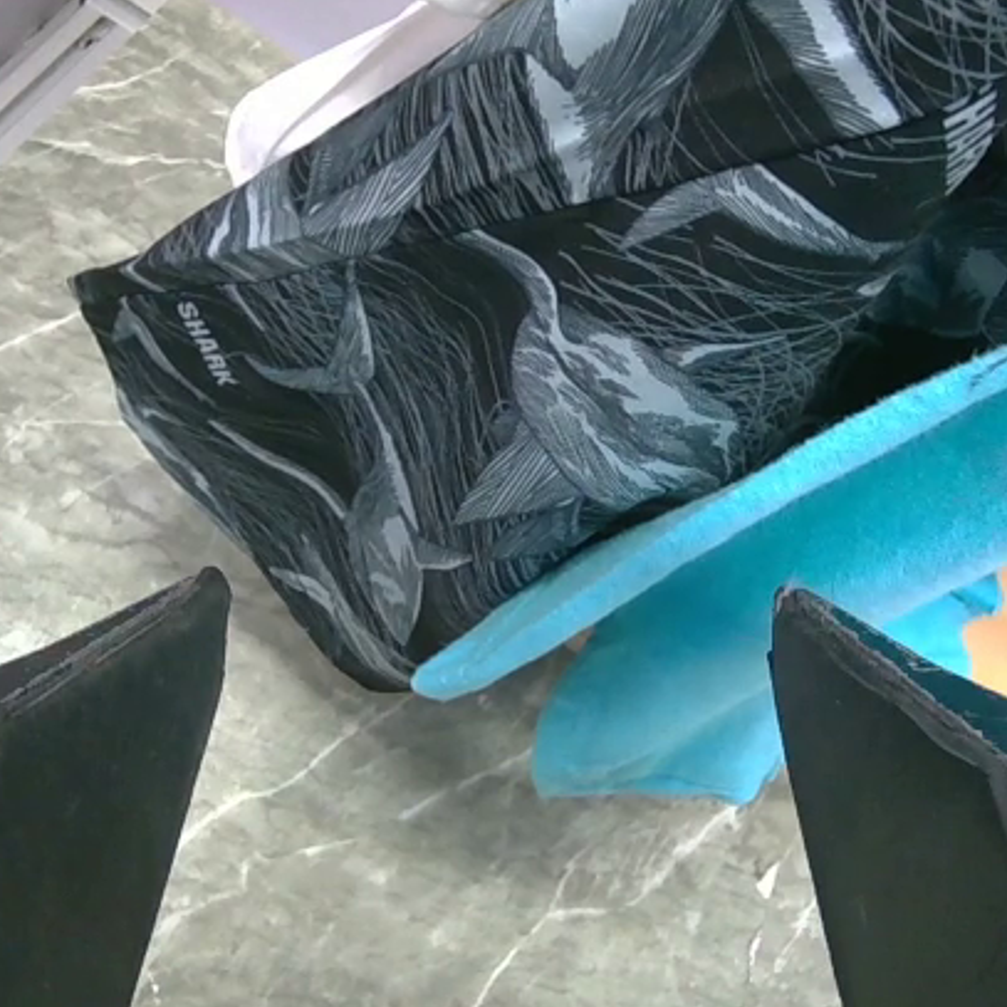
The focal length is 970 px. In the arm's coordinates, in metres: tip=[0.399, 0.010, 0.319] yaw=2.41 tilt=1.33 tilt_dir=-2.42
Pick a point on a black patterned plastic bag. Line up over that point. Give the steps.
Black patterned plastic bag: at (562, 258)
Going straight down, the gripper lands at: (205, 799)
Gap right in the picture ≈ 0.013 m
Gap up in the picture ≈ 0.071 m
Picture right, in the arm's axes = (cos(yaw), sin(yaw)) = (cos(2.41), sin(2.41)) = (-0.744, 0.668)
Picture up, in the arm's axes = (-sin(yaw), cos(yaw)) = (-0.668, -0.744)
Move = gap right × picture right + gap up × picture up = 0.013 × (-0.744, 0.668) + 0.071 × (-0.668, -0.744) = (-0.057, -0.044) m
Target = tip + move = (0.399, 0.010) + (-0.057, -0.044) = (0.342, -0.034) m
Distance to move = √((-0.057)² + (-0.044)²) = 0.072 m
Lined up before moving (within 0.02 m)? 0.072 ≥ 0.02, so no
